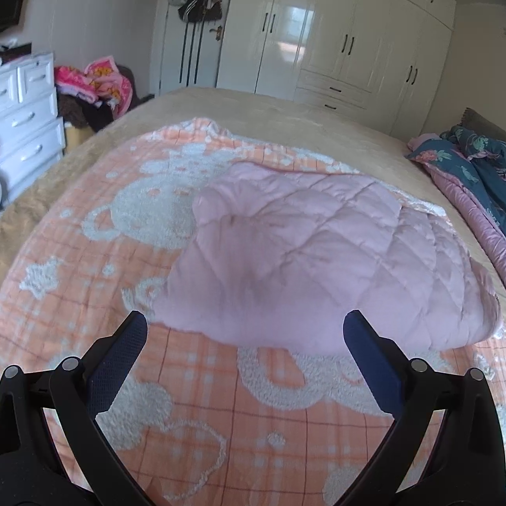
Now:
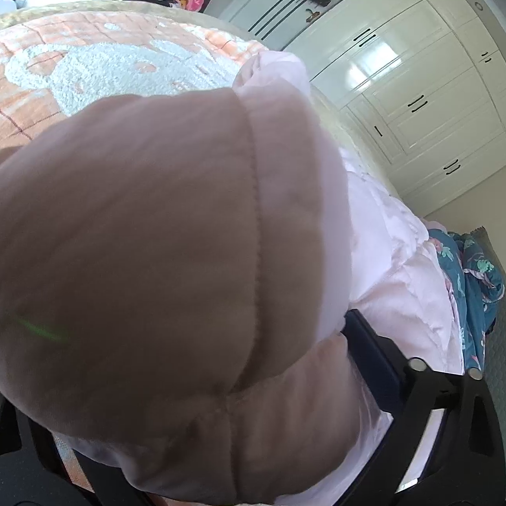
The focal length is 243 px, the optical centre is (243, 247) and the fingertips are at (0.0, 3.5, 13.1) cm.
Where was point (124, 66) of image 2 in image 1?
[144, 200]
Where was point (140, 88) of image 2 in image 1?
[162, 208]
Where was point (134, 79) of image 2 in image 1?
[155, 204]
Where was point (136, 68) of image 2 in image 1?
[150, 197]
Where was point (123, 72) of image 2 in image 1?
[147, 204]
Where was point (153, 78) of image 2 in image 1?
[163, 197]
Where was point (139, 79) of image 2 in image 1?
[157, 203]
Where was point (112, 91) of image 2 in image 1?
[152, 219]
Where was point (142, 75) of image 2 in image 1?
[157, 199]
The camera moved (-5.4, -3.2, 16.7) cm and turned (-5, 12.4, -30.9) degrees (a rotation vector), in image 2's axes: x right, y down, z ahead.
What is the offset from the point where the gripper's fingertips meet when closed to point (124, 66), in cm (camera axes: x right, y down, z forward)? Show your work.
Match in image 1: (144, 200)
Lens distortion: too large to triangulate
Estimated depth ≈ 15.8 cm
Right of the camera ≈ -11.1 cm
Down from the camera ≈ -16.9 cm
Offset = (right, down, depth) − fingertips = (-11.1, -16.9, 15.8) − (0.0, 3.5, 13.1) = (-11.1, -20.4, 2.7) cm
Is that point where the fingertips would close? no
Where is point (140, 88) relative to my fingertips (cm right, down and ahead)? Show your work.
Match in image 1: (162, 208)
Lens distortion: too large to triangulate
Estimated depth ≈ 16.2 cm
Right of the camera ≈ -8.9 cm
Down from the camera ≈ -13.8 cm
Offset = (right, down, depth) − fingertips = (-8.9, -13.8, 16.2) − (0.0, 3.5, 13.1) = (-8.9, -17.3, 3.1) cm
Is that point where the fingertips would close? no
